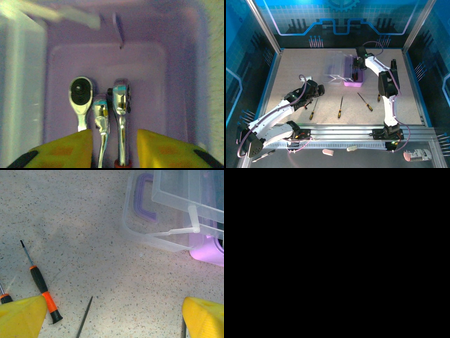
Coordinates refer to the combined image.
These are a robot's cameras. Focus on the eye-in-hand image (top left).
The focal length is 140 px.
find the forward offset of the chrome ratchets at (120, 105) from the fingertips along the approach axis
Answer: To be level with the chrome ratchets at (120, 105), the gripper must still advance 4.0 centimeters.
